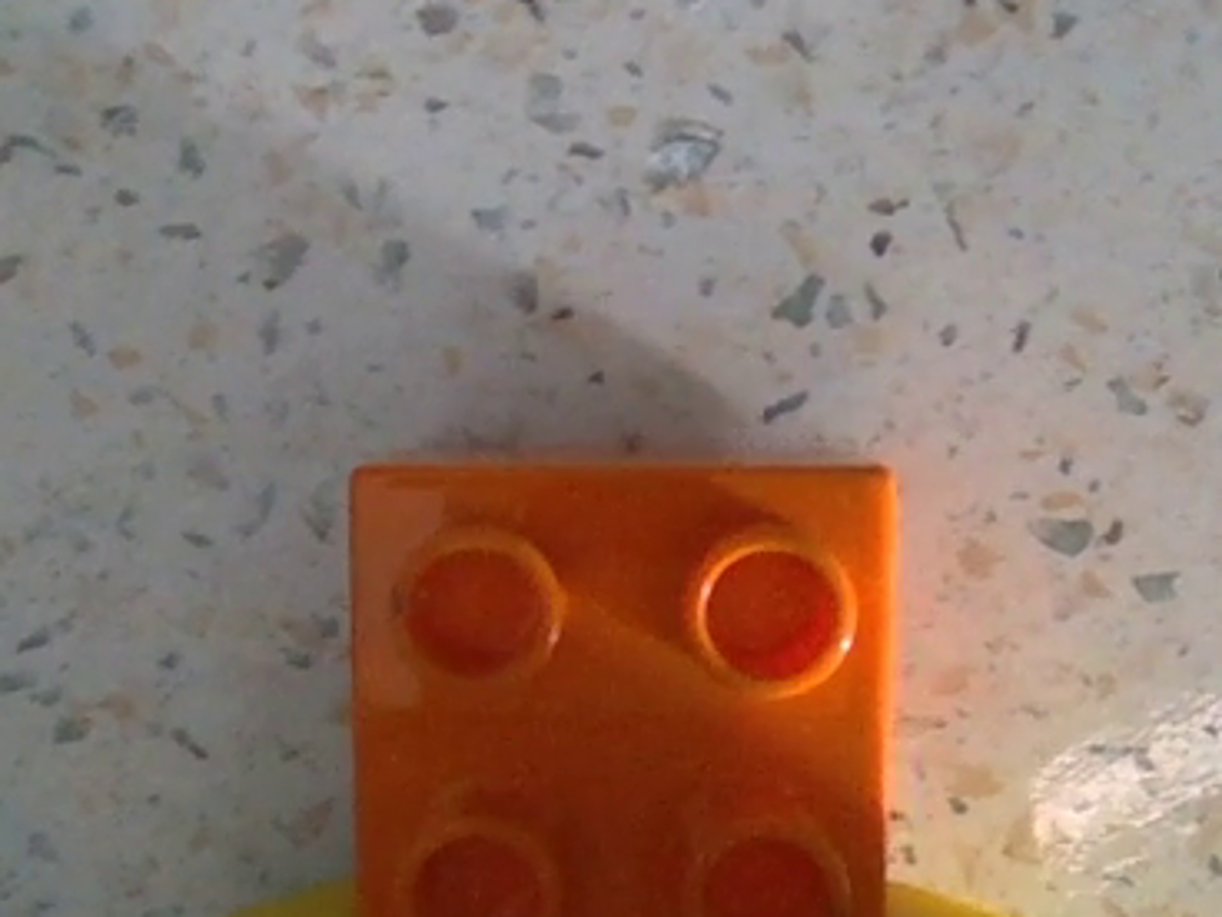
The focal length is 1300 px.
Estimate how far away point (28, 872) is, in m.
0.098
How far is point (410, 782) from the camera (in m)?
0.075
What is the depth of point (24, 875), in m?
0.098
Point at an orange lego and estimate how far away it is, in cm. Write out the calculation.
Location: (622, 666)
Opposite edges: (360, 872), (881, 872)
Size in the image = 881 - 360 = 521 px
Actual size ≈ 3.0 cm
Depth = focal length · actual size / size in the image = 1300 · 3.0 / 521 = 7.5 cm
